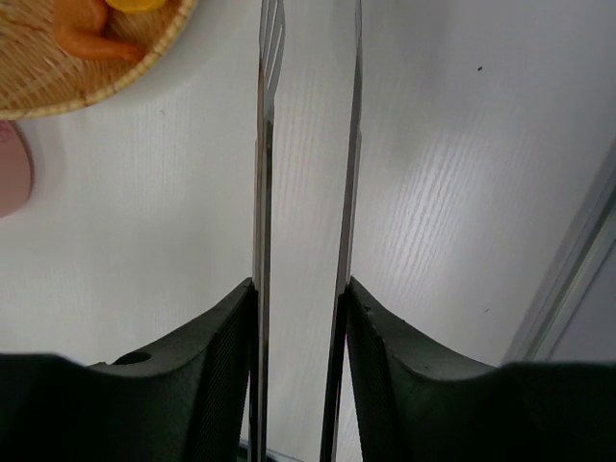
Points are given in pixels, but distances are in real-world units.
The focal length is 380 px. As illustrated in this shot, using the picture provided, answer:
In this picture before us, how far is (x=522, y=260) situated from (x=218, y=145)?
0.231 m

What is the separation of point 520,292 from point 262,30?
25.1cm

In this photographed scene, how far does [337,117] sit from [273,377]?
24.2 centimetres

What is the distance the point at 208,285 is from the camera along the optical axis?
33.1cm

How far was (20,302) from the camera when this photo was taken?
40.4 cm

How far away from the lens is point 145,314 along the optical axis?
36.4 centimetres

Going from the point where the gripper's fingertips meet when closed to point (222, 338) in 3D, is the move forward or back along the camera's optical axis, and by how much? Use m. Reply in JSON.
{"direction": "back", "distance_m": 0.061}

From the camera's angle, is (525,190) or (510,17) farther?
(525,190)

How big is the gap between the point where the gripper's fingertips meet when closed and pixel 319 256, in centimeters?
14.5

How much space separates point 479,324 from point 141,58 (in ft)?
0.990

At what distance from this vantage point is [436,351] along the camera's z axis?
0.260ft

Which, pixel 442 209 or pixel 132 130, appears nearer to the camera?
pixel 442 209

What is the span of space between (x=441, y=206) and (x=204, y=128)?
0.585ft

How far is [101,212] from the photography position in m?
0.330

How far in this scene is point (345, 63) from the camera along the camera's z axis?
238 mm

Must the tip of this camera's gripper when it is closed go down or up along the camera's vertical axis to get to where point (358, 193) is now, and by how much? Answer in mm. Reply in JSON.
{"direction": "up", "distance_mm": 49}

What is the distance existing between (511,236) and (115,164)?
1.002 feet

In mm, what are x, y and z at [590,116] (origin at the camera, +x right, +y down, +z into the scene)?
(165, -68, 217)

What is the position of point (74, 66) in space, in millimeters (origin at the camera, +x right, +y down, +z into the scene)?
(-170, -122, 272)

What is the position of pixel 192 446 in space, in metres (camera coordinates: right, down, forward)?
(-0.021, 0.038, 0.067)

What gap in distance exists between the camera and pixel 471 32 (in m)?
0.215

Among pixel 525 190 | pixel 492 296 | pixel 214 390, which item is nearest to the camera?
pixel 214 390

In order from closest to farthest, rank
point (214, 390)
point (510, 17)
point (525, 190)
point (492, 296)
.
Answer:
1. point (214, 390)
2. point (510, 17)
3. point (525, 190)
4. point (492, 296)

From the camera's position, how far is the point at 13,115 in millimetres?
257

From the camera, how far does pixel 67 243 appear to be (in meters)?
0.353

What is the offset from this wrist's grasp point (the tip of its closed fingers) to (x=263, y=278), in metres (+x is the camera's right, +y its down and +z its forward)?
(-0.033, 0.017, 0.165)

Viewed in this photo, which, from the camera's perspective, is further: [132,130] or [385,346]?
[132,130]
